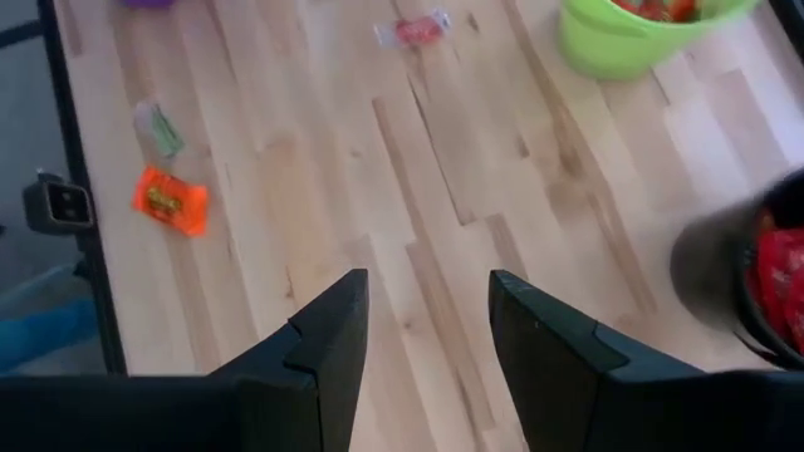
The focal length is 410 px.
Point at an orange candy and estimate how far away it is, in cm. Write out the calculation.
Pixel: (171, 200)
Edges: (164, 223), (181, 181)
Apparent span = √((181 − 164)² + (223 − 181)²) = 45 px
Physical span ≈ 4.6 cm
Distance from the camera = focal length × physical span ÷ apparent span = 410 × 4.6 ÷ 45 = 41.9 cm
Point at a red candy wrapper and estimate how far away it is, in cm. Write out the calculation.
Pixel: (417, 32)
Edges: (378, 40), (449, 21)
Apparent span = √((449 − 378)² + (40 − 21)²) = 73 px
Physical span ≈ 7.6 cm
Distance from the camera = focal length × physical span ÷ apparent span = 410 × 7.6 ÷ 73 = 42.7 cm
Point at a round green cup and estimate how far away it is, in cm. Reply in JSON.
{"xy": [616, 43], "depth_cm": 32.7}
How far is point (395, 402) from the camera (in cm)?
37.9
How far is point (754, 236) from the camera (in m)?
0.273
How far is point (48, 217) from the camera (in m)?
0.381
